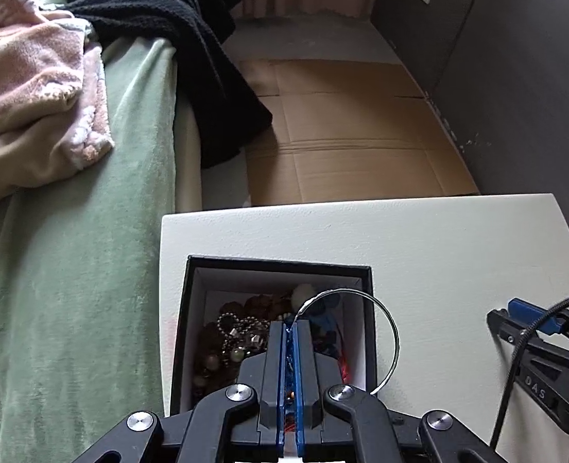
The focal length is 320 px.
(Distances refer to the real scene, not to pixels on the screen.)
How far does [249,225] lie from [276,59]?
1081 mm

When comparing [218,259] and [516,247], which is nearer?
[218,259]

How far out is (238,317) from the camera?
0.626 ft

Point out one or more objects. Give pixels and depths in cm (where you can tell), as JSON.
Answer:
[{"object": "thin silver hoop bangle", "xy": [393, 333]}, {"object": "cardboard-covered floor", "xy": [351, 147], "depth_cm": 88.9}, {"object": "dark wall", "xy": [568, 70]}, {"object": "green cover", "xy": [27, 276], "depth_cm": 21.0}, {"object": "open black jewelry box", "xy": [279, 267], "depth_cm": 17.7}]

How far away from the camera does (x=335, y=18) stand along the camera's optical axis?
1.31m

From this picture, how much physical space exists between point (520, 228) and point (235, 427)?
12.85 inches

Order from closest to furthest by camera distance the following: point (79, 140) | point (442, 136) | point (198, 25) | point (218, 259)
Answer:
point (218, 259)
point (79, 140)
point (198, 25)
point (442, 136)

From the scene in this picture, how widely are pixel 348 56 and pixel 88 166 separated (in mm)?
1176

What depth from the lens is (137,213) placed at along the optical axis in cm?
25.8

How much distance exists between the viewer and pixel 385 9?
116.0cm

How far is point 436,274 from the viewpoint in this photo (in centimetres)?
23.6

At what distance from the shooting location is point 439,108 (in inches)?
38.62

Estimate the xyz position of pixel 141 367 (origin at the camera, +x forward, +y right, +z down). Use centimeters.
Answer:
(19.6, -10.3, 9.7)

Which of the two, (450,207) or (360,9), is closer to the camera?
(450,207)

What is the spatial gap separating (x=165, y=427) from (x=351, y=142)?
3.021 ft

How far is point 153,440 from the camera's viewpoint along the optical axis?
0.06 metres

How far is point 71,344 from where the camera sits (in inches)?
7.47

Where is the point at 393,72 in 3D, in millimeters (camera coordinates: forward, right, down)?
(1113, 434, -645)
